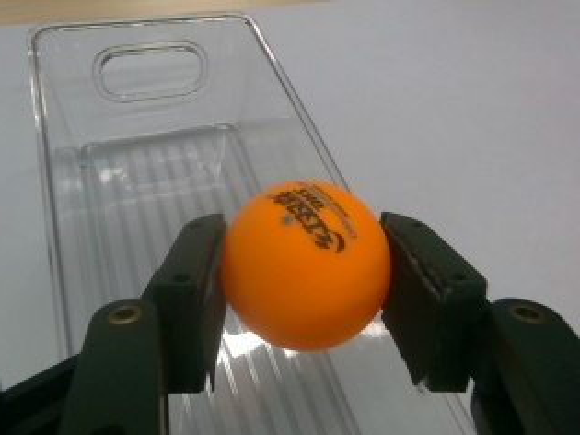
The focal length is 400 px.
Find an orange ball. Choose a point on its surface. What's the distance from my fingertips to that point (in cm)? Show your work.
Where the fingertips would meet: at (297, 247), depth ≈ 11.4 cm
Orange ball: at (304, 266), depth ≈ 6.8 cm
Forward = object depth − fingertip depth = 6.8 − 11.4 = -4.6 cm
Right of the fingertips ≈ -0.3 cm
Down from the fingertips ≈ 0.0 cm
Total distance = √(forward² + right² + down²) = √((-4.6)² + (-0.3)² + 0.0²) = 4.6 cm
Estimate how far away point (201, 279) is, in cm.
7.3
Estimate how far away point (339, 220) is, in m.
0.072
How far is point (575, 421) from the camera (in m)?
0.046
